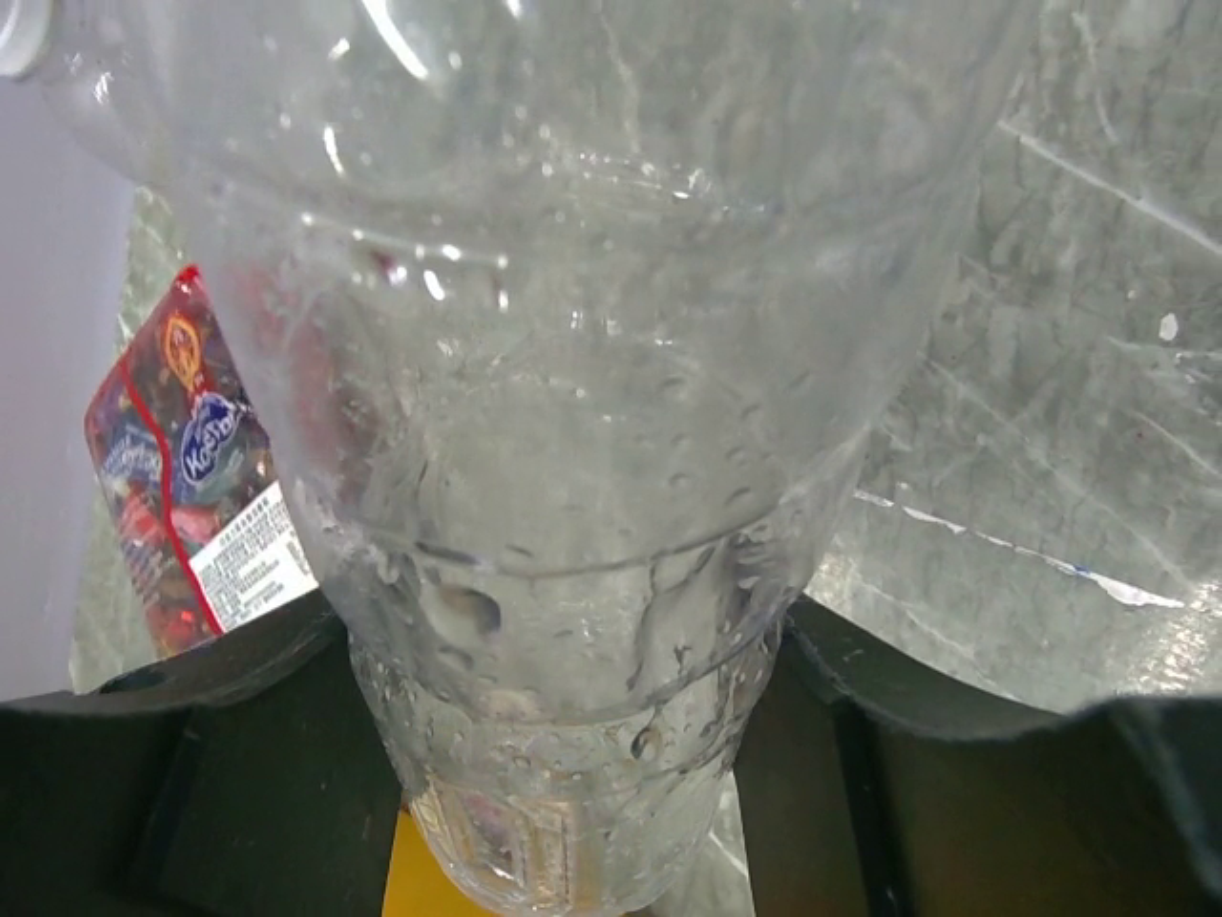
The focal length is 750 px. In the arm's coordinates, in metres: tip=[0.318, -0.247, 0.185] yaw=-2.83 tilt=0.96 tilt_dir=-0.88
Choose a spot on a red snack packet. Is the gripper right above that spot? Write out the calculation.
Red snack packet: at (176, 438)
Spot straight below the gripper: (797, 504)
Error right in the picture ≈ -0.313 m
Error up in the picture ≈ 0.025 m
Picture right, in the arm's axes = (cos(yaw), sin(yaw)) = (cos(-2.83), sin(-2.83)) = (-0.952, -0.307)
Picture up, in the arm's axes = (-sin(yaw), cos(yaw)) = (0.307, -0.952)
Move = error right × picture right + error up × picture up = -0.313 × (-0.952, -0.307) + 0.025 × (0.307, -0.952) = (0.306, 0.072) m
Target = tip + move = (0.318, -0.247) + (0.306, 0.072) = (0.624, -0.175) m
Distance to move = √(0.306² + 0.072²) = 0.314 m
Lined up (within 0.02 m)? 0.314 ≥ 0.02, so no
